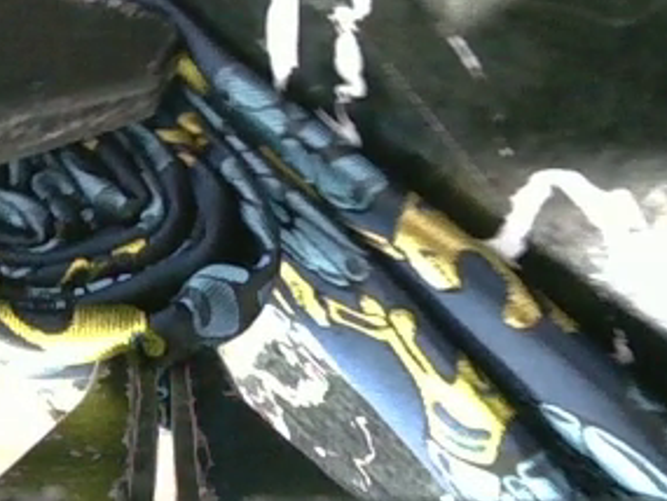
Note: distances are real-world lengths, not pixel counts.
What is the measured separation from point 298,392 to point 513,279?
0.413 ft

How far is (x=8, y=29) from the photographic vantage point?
0.108m

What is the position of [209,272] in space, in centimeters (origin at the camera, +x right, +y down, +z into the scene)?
(-1.7, 0.3, 12.6)

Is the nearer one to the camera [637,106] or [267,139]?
[637,106]

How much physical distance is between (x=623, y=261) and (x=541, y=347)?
0.017 m

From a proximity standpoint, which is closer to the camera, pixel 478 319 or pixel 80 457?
pixel 80 457

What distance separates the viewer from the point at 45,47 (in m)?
0.108

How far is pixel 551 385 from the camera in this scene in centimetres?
11.0

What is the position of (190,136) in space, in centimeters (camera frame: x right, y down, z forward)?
(-2.0, -1.6, 12.6)

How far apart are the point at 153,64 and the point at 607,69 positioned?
0.183 feet

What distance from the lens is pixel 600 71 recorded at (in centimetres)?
7.8

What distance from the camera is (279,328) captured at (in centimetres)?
19.7

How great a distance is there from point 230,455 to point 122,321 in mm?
37

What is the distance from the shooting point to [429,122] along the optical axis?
0.100 m

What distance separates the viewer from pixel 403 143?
0.350 feet

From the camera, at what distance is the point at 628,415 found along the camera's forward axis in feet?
0.349

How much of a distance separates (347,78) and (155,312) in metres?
0.043

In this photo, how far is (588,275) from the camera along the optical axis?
0.101 m

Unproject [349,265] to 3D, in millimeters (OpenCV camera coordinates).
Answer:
(2, 2, 123)

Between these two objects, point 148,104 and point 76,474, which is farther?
point 148,104

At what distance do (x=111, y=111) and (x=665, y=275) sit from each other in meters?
0.065
